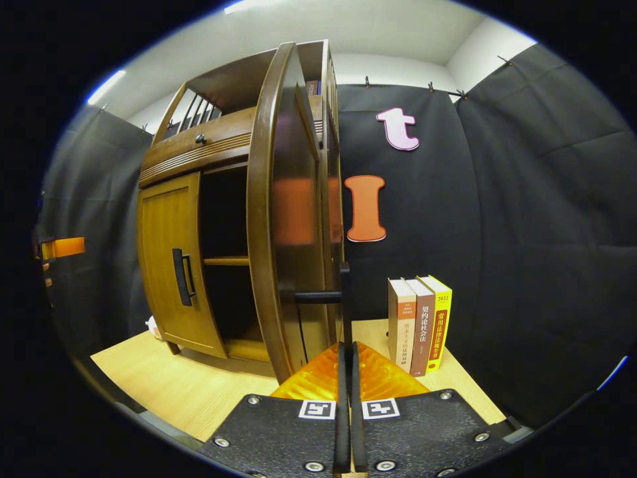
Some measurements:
From the look of it, the spot at (x=395, y=157) is 35.7 inches from the camera.
Between the spot at (x=450, y=137) and the spot at (x=373, y=377), the one closer to the camera is the spot at (x=373, y=377).
When the spot at (x=384, y=374) and the spot at (x=427, y=201) are compared by camera distance, the farther is the spot at (x=427, y=201).
The distance from the camera to the spot at (x=452, y=387) is 12.8 inches.
The distance between the lens and the spot at (x=169, y=307) is 19.6 inches.
The distance of the spot at (x=450, y=137) from the spot at (x=427, y=201) is about 18.3 inches.
The spot at (x=384, y=374) and the spot at (x=452, y=387) sit about 20.1 inches from each other.
